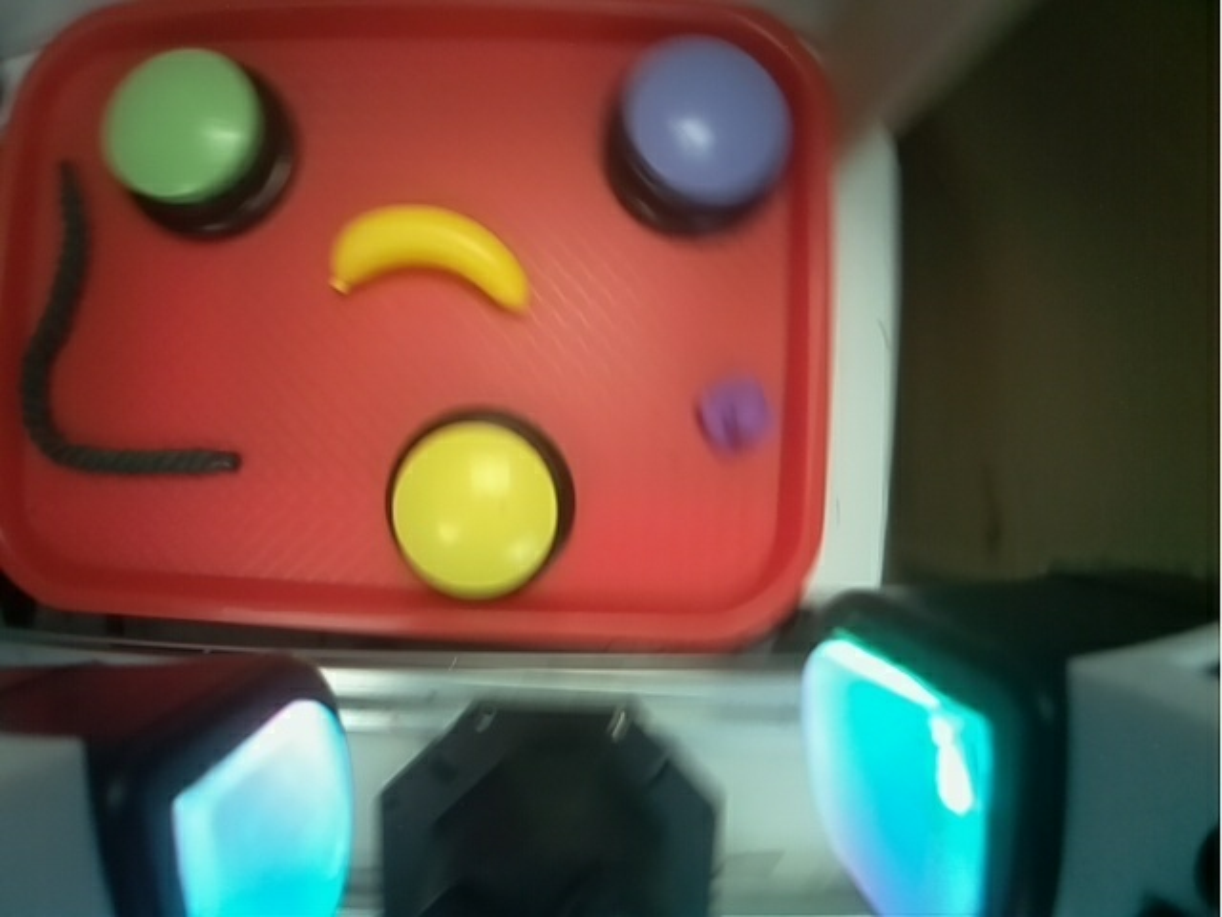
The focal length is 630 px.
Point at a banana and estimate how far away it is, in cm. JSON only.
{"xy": [388, 239], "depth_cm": 26.2}
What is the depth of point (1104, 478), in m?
0.209
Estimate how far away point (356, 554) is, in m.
0.288
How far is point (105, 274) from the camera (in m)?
0.278
